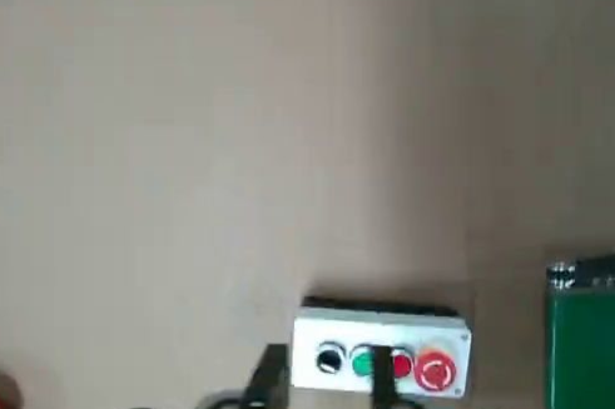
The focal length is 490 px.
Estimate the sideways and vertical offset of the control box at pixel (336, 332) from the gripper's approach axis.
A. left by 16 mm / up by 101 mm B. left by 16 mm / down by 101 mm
B. left by 16 mm / down by 101 mm

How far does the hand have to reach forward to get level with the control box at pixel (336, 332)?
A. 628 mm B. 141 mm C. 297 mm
C. 297 mm

